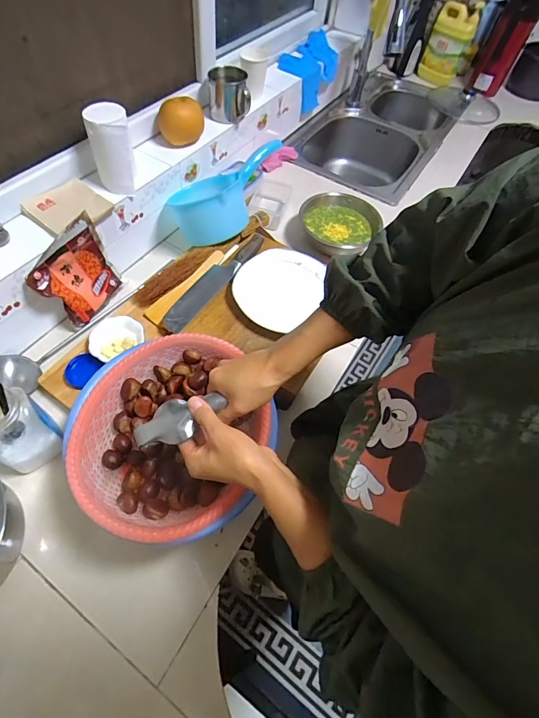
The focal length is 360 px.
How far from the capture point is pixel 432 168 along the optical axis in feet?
3.464

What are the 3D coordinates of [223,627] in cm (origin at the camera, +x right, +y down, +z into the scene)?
(-14.2, 79.4, 114.1)

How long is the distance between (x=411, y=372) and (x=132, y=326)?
521 mm

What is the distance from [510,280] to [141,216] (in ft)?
2.274

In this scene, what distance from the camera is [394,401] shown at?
0.322 meters

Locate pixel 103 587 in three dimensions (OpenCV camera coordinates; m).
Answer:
(-0.228, 0.310, 0.509)

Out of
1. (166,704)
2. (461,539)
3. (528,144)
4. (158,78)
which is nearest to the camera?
(461,539)

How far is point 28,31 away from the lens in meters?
0.494

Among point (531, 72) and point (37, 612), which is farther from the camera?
point (531, 72)

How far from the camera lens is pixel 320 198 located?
0.870 meters

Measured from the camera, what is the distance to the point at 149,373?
0.565m

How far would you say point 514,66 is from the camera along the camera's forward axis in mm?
1153

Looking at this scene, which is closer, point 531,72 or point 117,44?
point 117,44

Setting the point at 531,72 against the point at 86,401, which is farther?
the point at 531,72

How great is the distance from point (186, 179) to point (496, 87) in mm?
1152

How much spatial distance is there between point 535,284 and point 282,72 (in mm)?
1092

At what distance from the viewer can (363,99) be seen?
1.267 m

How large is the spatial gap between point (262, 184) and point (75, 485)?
0.807 m

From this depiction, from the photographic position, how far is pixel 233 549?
54.6 centimetres

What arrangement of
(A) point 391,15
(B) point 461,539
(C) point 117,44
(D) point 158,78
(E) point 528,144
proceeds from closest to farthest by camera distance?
(B) point 461,539
(C) point 117,44
(D) point 158,78
(A) point 391,15
(E) point 528,144

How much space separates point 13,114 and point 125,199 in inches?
8.10

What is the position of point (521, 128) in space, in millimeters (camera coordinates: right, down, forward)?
(790, -728, 1144)

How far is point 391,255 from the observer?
356 mm
